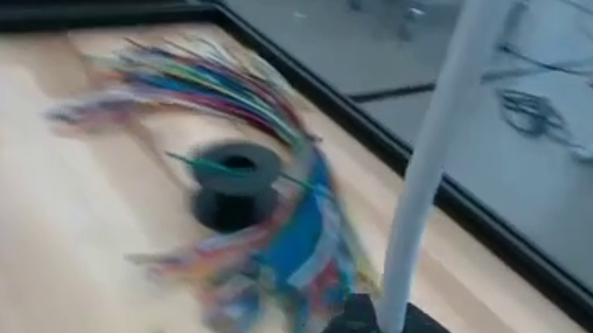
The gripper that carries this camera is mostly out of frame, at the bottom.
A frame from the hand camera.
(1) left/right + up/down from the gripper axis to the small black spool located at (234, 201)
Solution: 80 millimetres to the left, 56 millimetres down
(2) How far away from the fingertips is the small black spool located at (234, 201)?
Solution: around 273 millimetres
